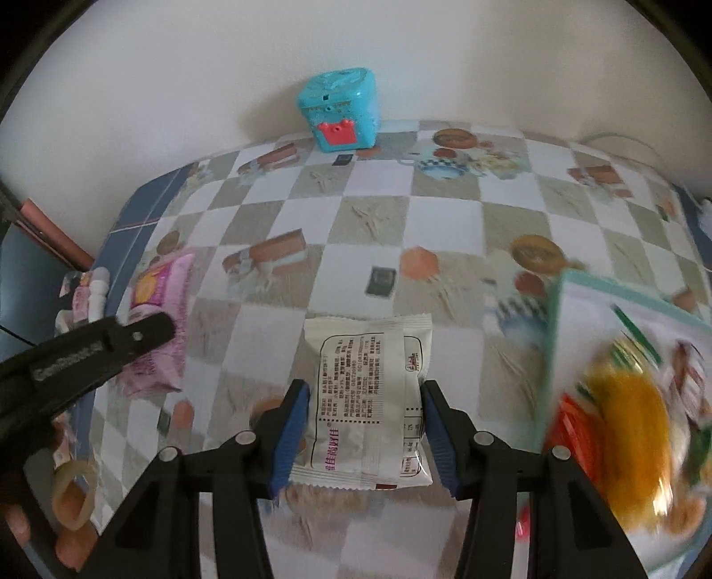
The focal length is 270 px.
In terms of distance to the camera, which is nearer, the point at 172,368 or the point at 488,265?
the point at 172,368

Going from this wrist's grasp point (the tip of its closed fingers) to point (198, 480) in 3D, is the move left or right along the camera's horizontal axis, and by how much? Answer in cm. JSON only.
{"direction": "left", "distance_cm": 4.9}

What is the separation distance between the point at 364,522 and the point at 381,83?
1.428ft

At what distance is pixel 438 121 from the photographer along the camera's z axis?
0.915 ft

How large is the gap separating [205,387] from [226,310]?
7.3 centimetres

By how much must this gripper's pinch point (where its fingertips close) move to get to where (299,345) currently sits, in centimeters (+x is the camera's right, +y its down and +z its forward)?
(-4.8, -1.2, 7.4)

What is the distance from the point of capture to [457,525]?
13.0 centimetres

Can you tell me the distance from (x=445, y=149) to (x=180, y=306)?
0.300 meters

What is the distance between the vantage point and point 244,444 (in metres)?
0.070

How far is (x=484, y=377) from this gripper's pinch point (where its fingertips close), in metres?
0.089

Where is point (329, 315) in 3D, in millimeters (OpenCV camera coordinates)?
(-24, 1, 207)

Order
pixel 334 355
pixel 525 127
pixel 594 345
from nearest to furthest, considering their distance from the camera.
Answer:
pixel 334 355, pixel 594 345, pixel 525 127

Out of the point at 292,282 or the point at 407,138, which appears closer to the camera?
the point at 292,282

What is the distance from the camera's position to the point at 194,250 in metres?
0.280

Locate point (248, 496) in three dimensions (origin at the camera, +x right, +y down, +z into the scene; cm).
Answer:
(-2.7, 4.4, 5.1)

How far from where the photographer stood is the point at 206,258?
267 millimetres

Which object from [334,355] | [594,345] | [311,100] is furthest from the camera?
[311,100]

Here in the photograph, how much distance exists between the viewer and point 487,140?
9.84 inches

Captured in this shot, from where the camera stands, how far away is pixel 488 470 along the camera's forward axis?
59 millimetres

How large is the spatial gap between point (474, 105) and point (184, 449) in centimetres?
48.9

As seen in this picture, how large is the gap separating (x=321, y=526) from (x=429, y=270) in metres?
0.205

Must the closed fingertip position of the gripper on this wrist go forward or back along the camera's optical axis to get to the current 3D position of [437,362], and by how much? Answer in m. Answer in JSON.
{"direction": "forward", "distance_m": 0.047}

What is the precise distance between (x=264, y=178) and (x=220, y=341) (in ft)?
0.700

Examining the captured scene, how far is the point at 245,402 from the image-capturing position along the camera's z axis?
0.635 ft

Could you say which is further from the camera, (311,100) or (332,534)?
(311,100)

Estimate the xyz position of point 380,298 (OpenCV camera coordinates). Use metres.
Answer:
(0.014, -0.011, 0.203)

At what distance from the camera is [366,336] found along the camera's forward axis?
0.419 feet
